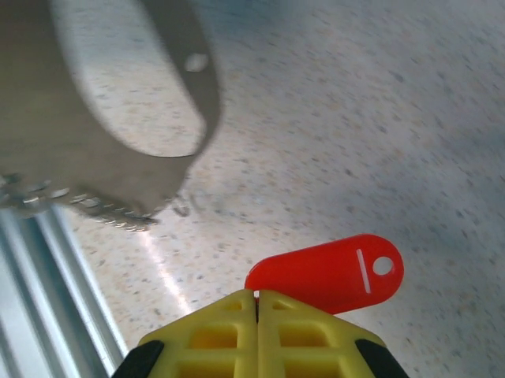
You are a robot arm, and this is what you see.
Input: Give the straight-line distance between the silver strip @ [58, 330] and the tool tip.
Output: 195mm
